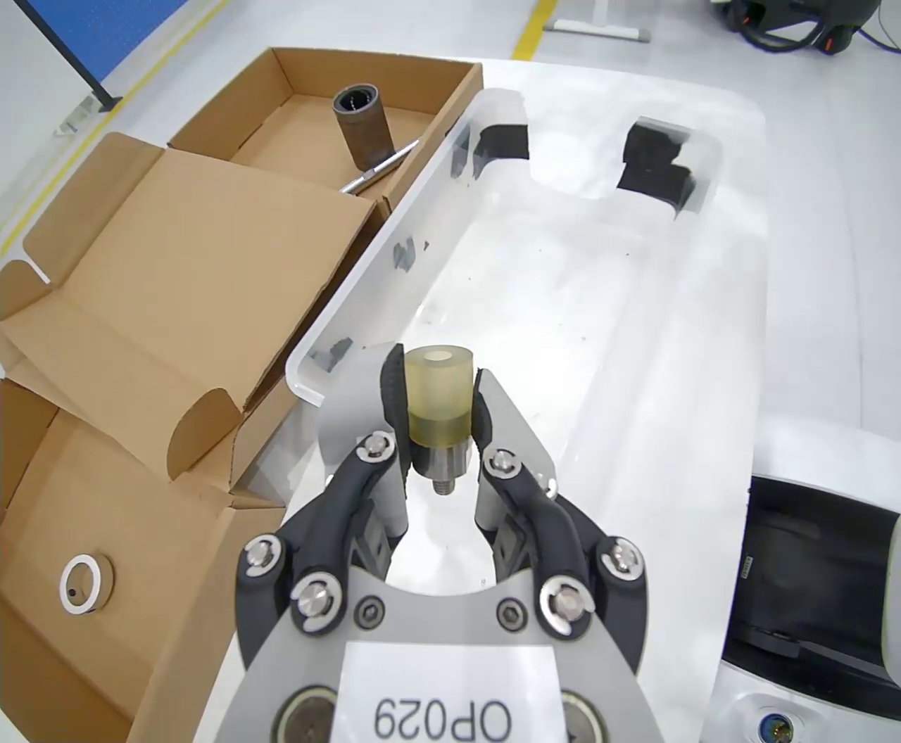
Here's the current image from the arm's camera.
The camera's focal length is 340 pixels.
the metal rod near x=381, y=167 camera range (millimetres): 385
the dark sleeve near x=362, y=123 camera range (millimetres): 350
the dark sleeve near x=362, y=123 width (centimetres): 5.1
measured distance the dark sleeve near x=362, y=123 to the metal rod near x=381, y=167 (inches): 1.8
